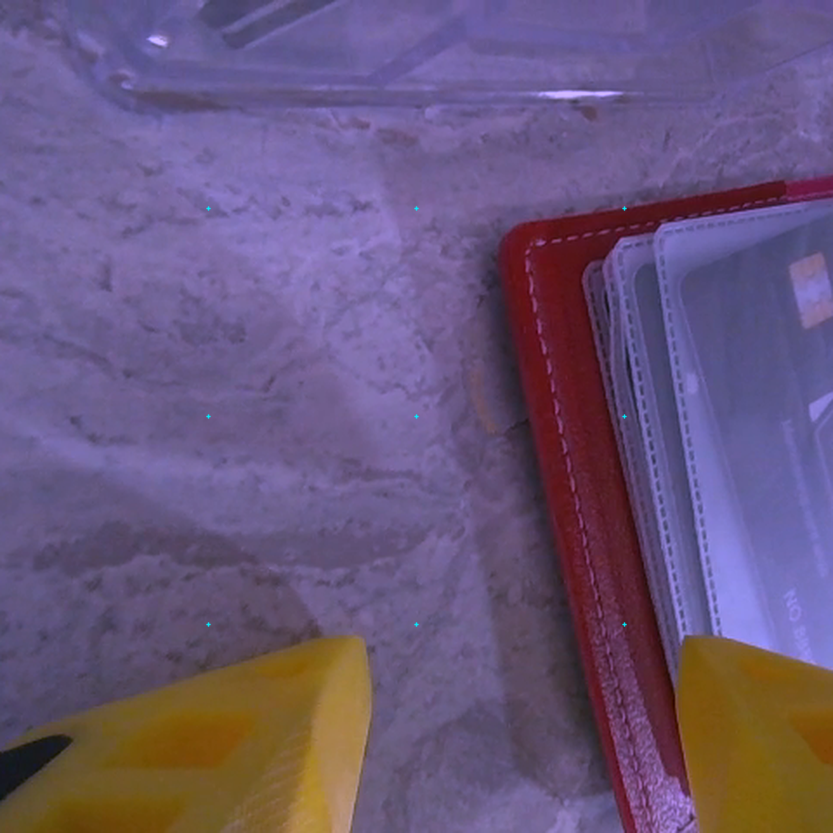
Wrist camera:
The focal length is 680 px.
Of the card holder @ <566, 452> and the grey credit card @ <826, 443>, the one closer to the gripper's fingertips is the card holder.
